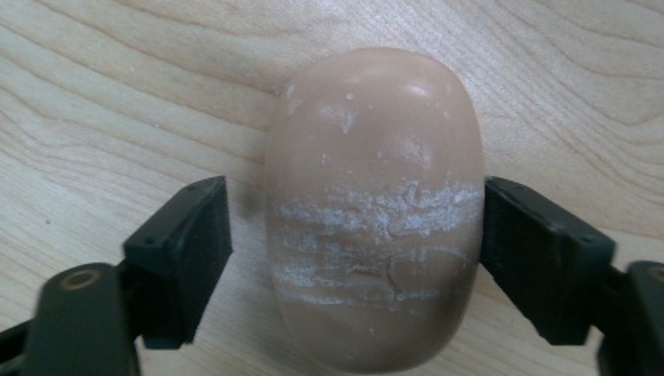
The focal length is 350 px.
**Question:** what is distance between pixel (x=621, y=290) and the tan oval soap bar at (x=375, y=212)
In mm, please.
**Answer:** 47 mm.

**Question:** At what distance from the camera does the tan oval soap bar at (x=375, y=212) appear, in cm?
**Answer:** 7.1 cm.

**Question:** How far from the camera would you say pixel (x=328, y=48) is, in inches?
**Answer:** 3.8 in.

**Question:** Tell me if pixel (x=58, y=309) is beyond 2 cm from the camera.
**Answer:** Yes.

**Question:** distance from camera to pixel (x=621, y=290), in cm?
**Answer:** 6.2 cm.

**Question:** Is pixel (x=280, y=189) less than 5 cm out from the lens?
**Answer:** No.

